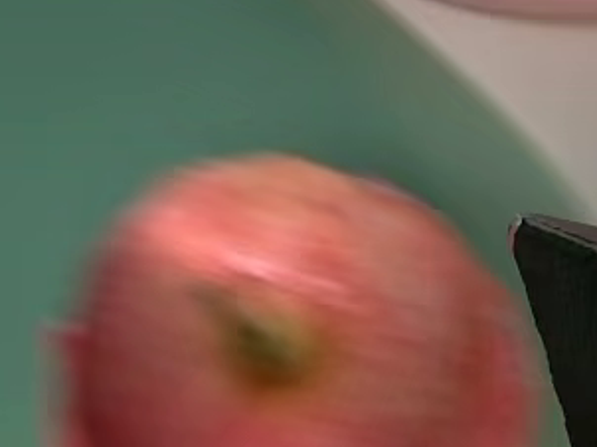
Q1. Does the spot at (481, 24) or the spot at (311, 438) sit farther from the camera? Answer in a sentence.
A1. Of the spot at (481, 24) and the spot at (311, 438), the more remote from the camera is the spot at (481, 24).

Q2. Report the depth value at the spot at (299, 188). I need it in mm. Answer in a sentence.
A2. The spot at (299, 188) lies at roughly 135 mm from the camera.

Q3. Is the spot at (174, 374) farther from the camera than the spot at (582, 440)? Reply YES or NO.
A3. YES.

Q4. Work out how far the spot at (536, 119) is from the camera's viewpoint. I need it in mm. Answer in a sentence.
A4. The spot at (536, 119) has a depth from the camera of 203 mm.

Q5. What is the distance between the camera and the spot at (208, 325), in mm? Answer in a sentence.
A5. Looking through the camera, the spot at (208, 325) is about 126 mm away.

